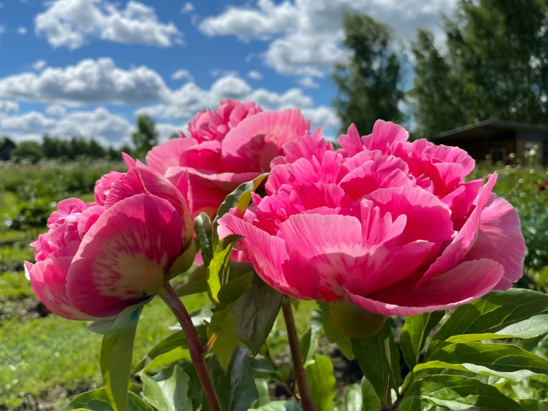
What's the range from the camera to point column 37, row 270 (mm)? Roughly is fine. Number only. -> 373
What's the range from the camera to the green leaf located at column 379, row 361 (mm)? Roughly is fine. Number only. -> 405
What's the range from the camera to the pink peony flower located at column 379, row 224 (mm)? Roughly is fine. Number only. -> 343
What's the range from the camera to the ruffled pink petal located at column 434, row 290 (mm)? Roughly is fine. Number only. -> 350
